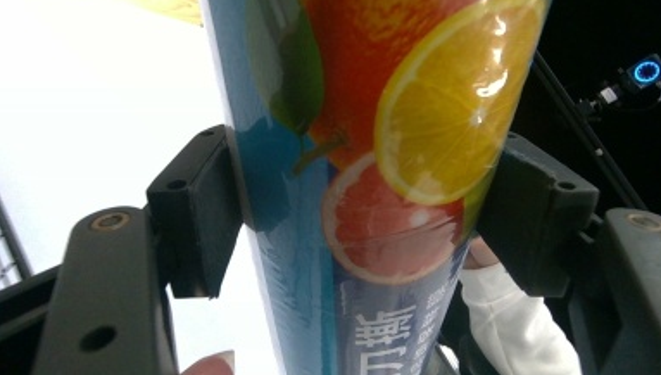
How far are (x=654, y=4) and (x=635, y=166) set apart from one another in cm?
47.1

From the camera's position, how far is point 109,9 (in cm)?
38.7

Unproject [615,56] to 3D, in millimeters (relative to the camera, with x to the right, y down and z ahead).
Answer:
(848, -391, 1093)

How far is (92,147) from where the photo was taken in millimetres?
289

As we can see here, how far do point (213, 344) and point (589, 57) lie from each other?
1.318 meters

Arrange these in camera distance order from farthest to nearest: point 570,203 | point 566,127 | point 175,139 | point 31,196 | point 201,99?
point 566,127 → point 201,99 → point 175,139 → point 31,196 → point 570,203

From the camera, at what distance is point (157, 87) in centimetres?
37.9

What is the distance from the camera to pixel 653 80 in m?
0.998

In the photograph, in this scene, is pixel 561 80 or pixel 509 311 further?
pixel 561 80

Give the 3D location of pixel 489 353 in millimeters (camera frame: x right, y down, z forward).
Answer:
(205, 214, 481)

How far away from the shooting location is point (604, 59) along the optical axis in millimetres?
1104

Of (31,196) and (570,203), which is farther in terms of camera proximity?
(31,196)

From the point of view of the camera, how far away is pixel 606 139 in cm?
114.8

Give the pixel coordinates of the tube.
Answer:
(375, 185)

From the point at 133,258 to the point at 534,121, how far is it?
1.319 m

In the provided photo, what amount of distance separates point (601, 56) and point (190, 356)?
1.347m

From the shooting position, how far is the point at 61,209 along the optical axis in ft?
0.817

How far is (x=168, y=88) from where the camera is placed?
389mm
